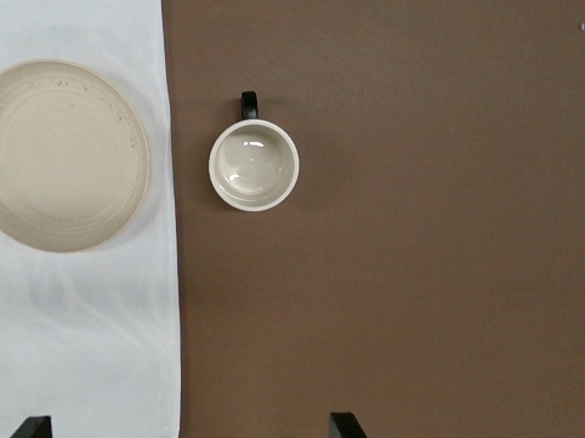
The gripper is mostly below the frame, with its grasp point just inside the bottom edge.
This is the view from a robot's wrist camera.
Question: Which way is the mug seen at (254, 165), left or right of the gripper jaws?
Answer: right

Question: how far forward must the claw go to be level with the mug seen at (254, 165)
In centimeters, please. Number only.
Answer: 42.5

